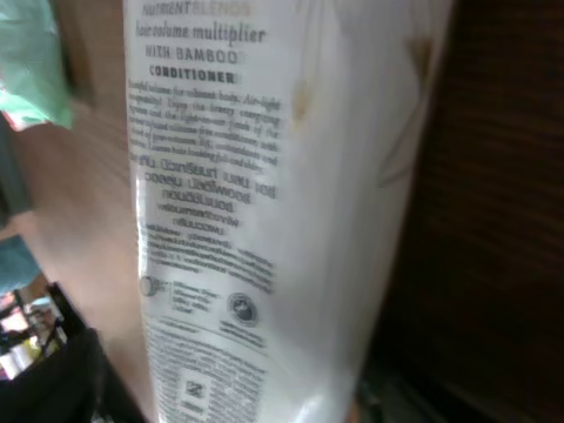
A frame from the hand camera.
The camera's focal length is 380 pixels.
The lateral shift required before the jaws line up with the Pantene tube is 0.008 m right.
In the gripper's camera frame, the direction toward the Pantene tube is up.
